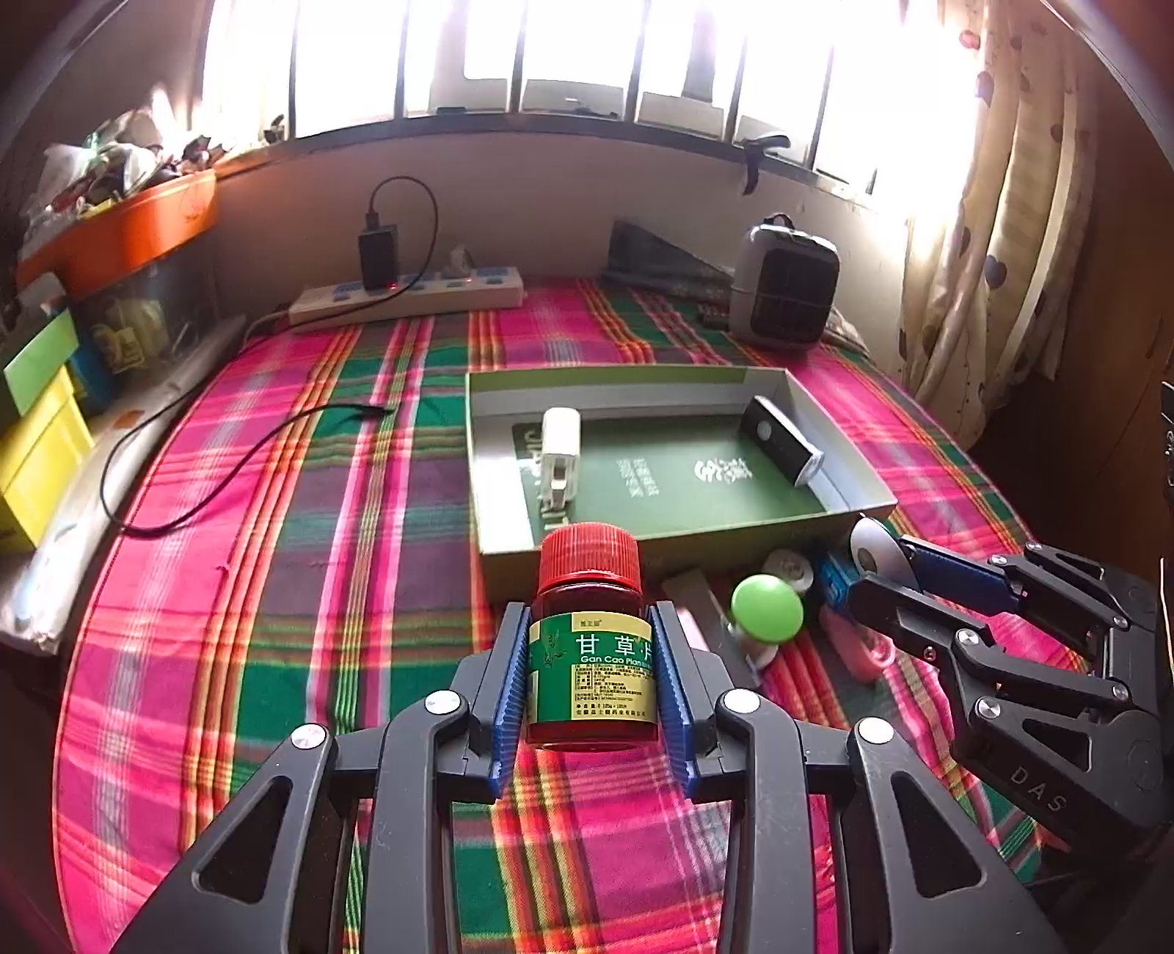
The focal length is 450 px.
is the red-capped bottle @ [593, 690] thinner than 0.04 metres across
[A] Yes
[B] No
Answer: [A]
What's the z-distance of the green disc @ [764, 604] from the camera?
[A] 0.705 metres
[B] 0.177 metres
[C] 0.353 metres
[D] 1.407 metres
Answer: [B]
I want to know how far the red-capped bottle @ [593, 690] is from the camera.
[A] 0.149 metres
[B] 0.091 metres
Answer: [B]
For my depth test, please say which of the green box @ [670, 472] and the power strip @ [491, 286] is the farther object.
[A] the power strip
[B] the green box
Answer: [A]
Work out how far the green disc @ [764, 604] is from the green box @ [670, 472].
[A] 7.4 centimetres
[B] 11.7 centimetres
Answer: [B]
